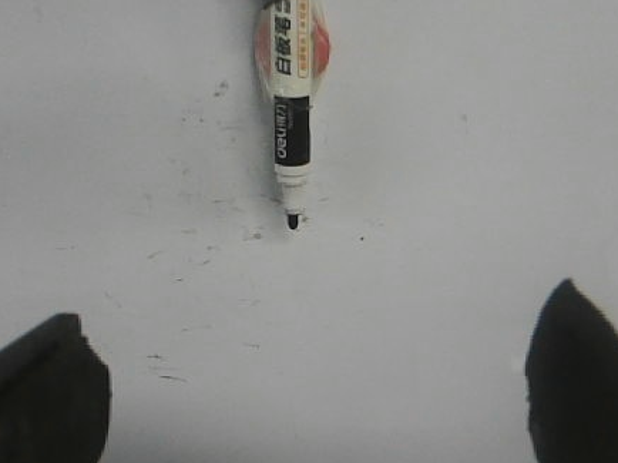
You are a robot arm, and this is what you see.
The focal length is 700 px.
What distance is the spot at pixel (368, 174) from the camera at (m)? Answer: About 0.302 metres.
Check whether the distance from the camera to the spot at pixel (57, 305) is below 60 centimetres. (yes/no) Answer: Yes
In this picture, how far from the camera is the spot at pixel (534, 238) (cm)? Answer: The depth is 31.2 centimetres.
